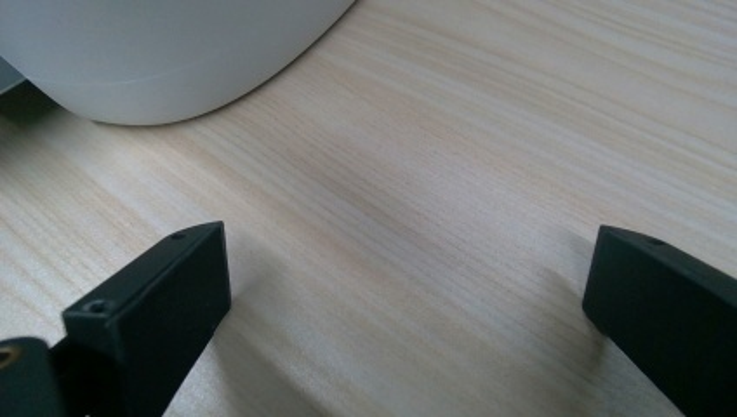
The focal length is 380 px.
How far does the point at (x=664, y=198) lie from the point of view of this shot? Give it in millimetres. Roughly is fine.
Approx. 111 mm
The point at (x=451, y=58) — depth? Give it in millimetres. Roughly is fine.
Approx. 137 mm
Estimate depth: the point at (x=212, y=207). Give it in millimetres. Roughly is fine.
Approx. 109 mm
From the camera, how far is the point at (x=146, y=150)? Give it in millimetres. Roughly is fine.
Approx. 119 mm
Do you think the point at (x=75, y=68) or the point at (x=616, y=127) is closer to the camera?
The point at (x=75, y=68)
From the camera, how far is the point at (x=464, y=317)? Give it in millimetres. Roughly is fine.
Approx. 96 mm
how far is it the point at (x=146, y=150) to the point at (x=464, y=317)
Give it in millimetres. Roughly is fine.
Approx. 107 mm
